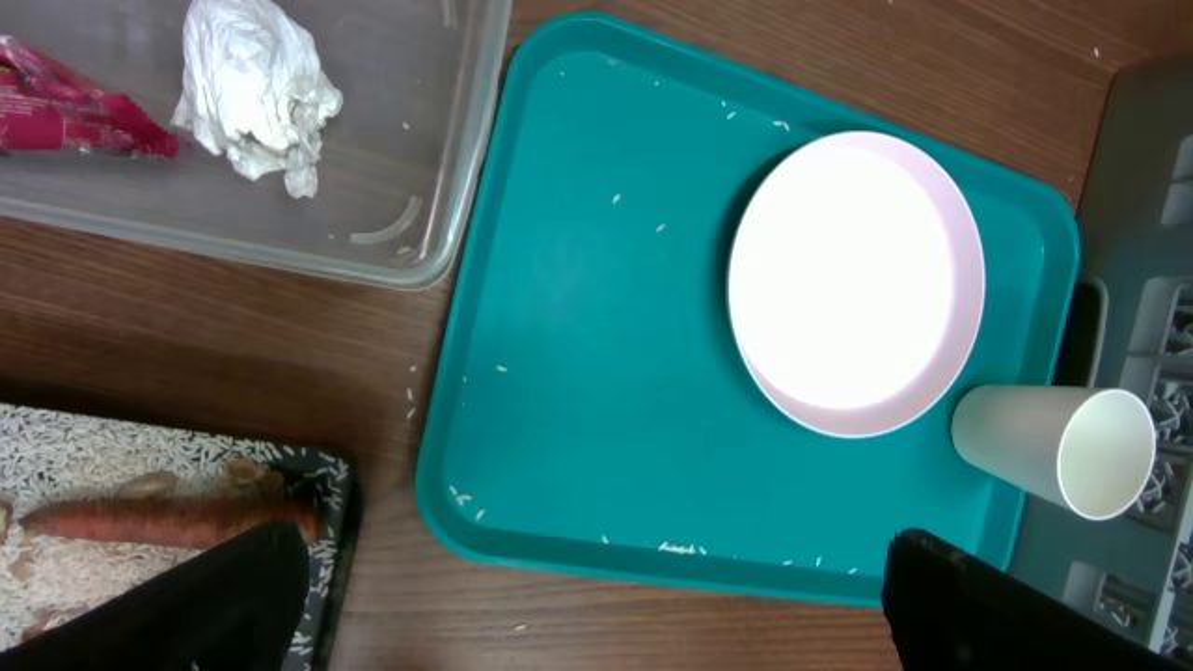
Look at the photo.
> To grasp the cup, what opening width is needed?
The cup is roughly 6.6 centimeters across.
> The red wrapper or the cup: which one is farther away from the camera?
Of the red wrapper and the cup, the one farther from the camera is the cup.
